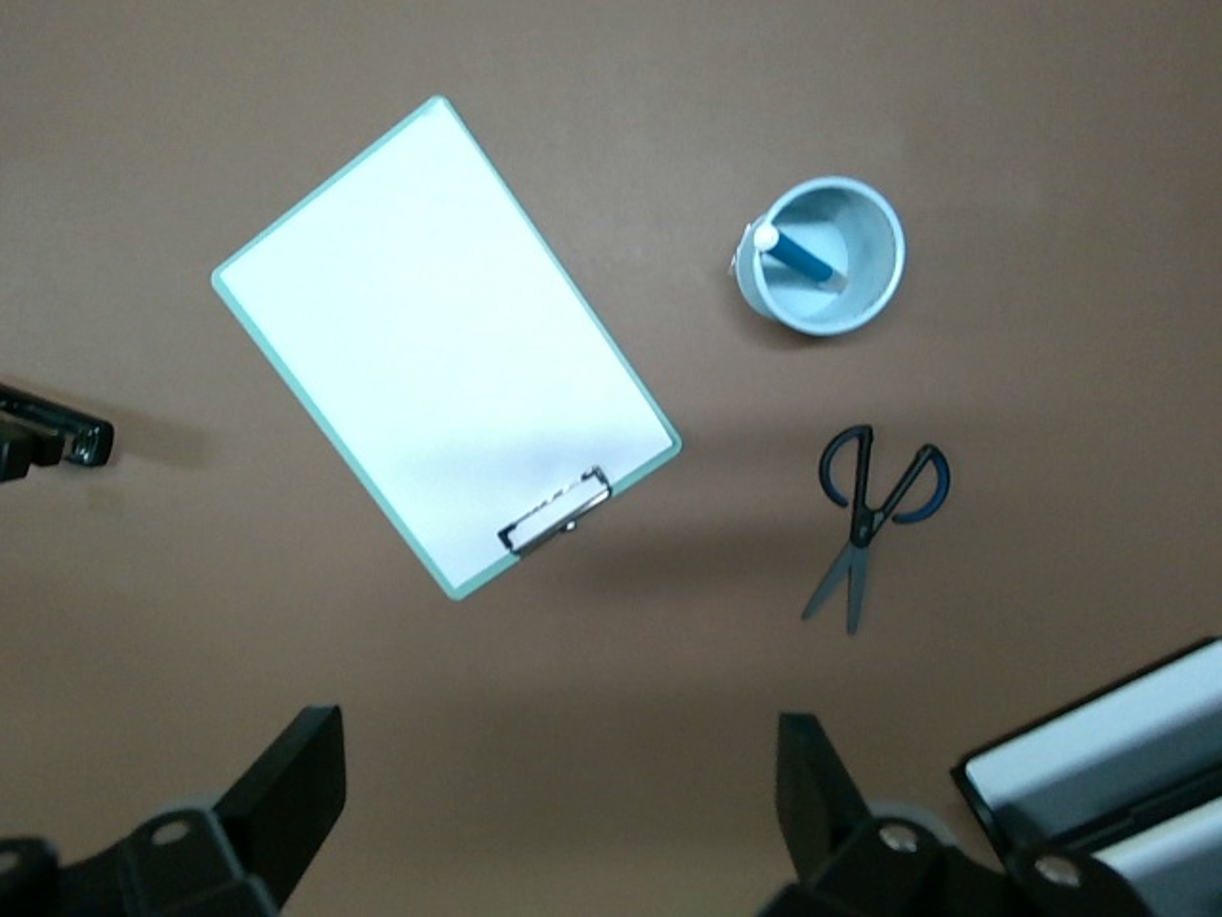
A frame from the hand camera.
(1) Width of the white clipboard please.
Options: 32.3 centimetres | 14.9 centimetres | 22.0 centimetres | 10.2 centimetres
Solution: 22.0 centimetres
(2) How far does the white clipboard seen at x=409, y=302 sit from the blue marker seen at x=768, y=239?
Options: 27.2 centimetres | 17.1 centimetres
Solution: 27.2 centimetres
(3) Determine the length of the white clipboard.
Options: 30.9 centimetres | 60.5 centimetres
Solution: 30.9 centimetres
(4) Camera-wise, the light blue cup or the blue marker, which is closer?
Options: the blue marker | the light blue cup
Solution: the blue marker
